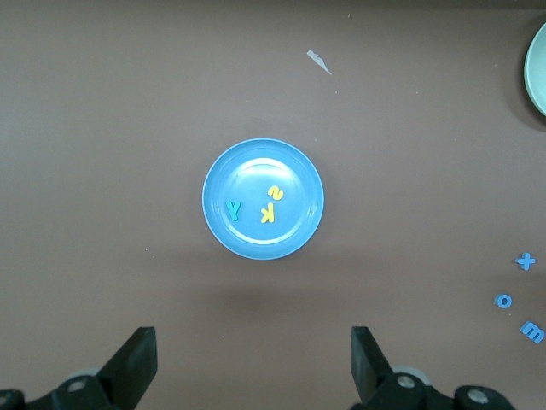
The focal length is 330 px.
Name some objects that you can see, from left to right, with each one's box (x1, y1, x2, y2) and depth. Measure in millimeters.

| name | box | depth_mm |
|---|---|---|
| blue plate | [202, 138, 324, 260] | 554 |
| yellow letter K | [261, 202, 275, 223] | 554 |
| yellow number 2 | [268, 185, 284, 201] | 552 |
| blue letter O | [495, 294, 512, 309] | 573 |
| blue plus sign | [516, 253, 536, 271] | 567 |

